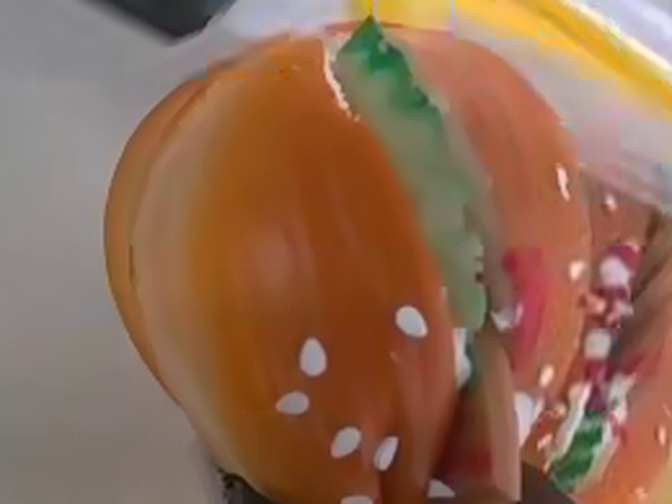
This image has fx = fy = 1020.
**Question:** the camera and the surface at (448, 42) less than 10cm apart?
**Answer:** Yep

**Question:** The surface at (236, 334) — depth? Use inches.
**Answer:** 2.7in

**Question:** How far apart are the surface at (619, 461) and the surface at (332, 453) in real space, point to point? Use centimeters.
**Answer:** 6.2cm

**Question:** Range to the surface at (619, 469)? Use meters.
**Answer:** 0.120m

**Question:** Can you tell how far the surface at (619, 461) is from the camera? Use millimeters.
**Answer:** 119mm

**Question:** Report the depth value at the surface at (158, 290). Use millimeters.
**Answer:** 73mm

